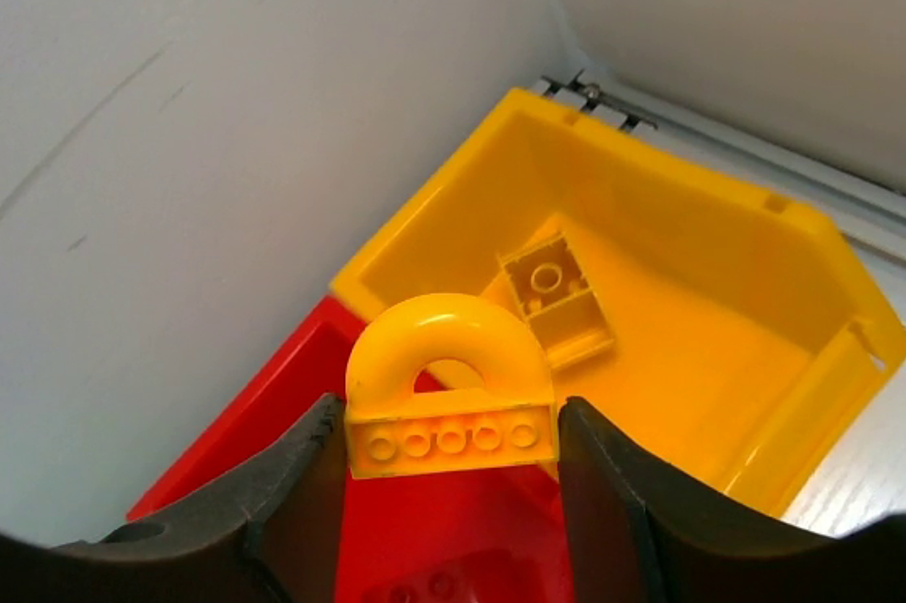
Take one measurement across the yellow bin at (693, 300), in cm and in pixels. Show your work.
Actual size: about 18.3 cm
Edge pixels: (425, 184), (868, 399)
Size in the image = sqrt((868 - 425)^2 + (399 - 184)^2) = 492 px
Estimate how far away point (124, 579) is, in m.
0.046
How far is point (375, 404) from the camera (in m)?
0.141
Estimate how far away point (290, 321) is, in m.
0.379
